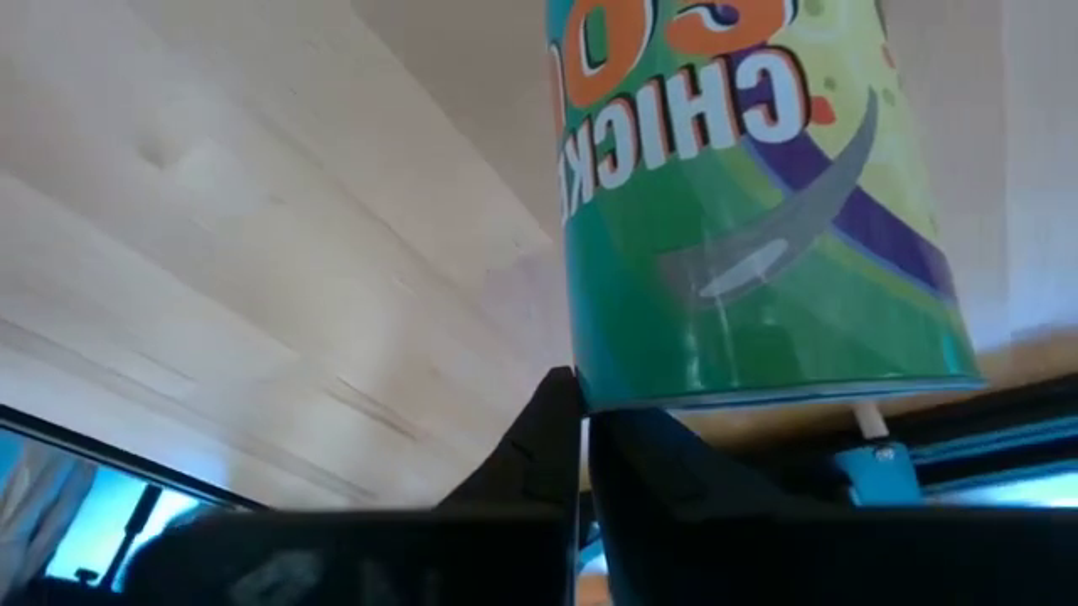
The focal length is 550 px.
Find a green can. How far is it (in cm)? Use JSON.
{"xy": [762, 287], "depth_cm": 6.7}
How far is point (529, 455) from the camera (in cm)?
6.8
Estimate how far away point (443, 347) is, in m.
0.254
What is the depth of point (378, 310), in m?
0.235
